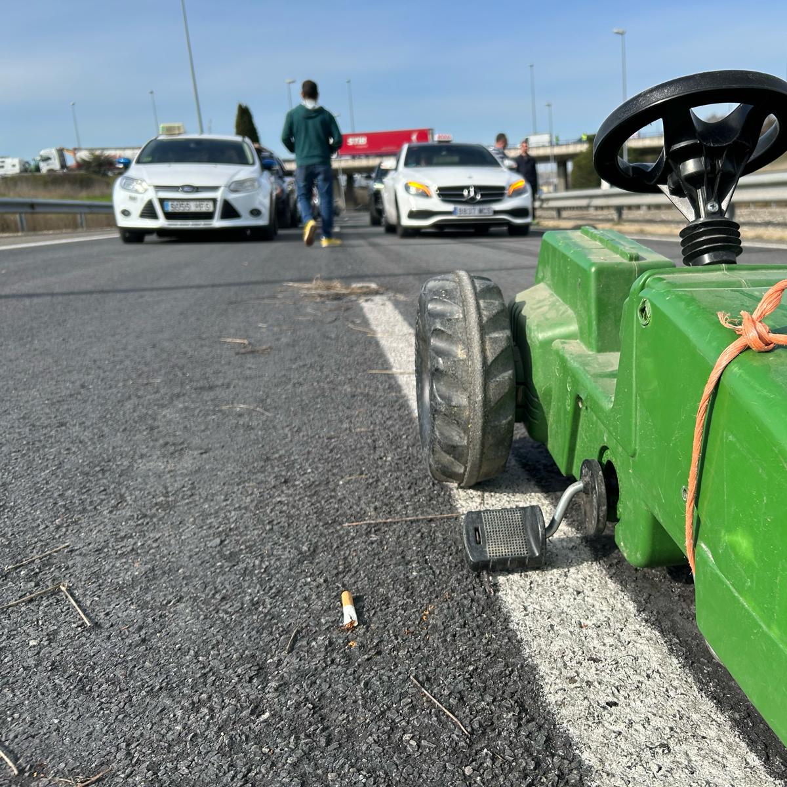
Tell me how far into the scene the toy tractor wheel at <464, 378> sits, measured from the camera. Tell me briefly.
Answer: Maybe 48.2 inches.
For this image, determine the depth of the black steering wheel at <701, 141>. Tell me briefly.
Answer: 45.1 inches from the camera.
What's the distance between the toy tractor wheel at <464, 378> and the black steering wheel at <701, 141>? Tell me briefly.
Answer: 13.9 inches or so.
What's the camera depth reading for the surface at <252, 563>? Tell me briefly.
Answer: 46.7 inches or so.
